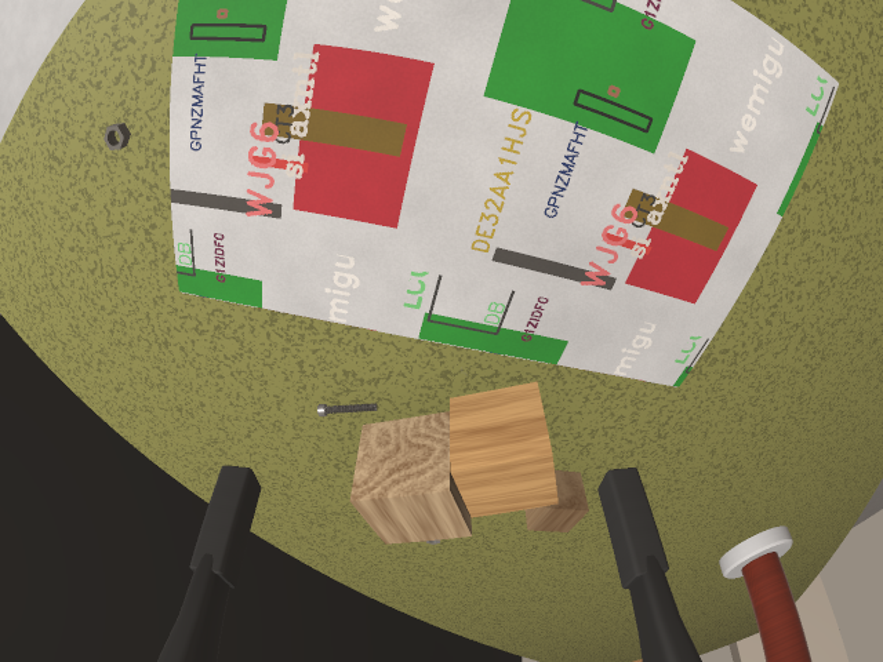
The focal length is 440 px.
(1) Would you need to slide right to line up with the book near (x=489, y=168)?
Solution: Yes
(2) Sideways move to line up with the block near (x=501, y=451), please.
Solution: 29 millimeters to the right
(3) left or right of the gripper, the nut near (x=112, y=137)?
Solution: Left
